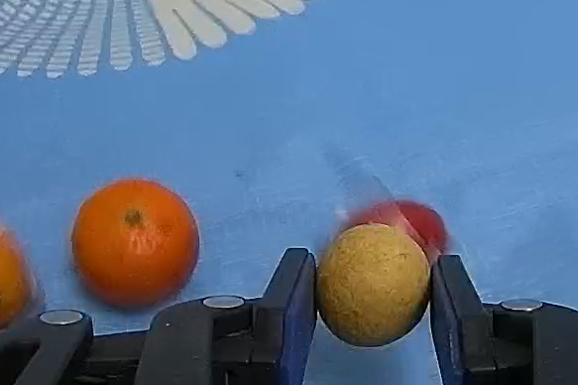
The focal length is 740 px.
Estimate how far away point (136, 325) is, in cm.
19.4
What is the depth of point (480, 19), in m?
0.337
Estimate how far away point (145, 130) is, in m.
0.270
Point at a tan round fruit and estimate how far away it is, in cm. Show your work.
Position in the image: (373, 284)
Edge pixels: (373, 223), (373, 347)
Apparent size = 347 - 223 = 124 px
Actual size ~ 2.4 cm
Depth = focal length * actual size / apparent size = 740 * 2.4 / 124 = 14.3 cm
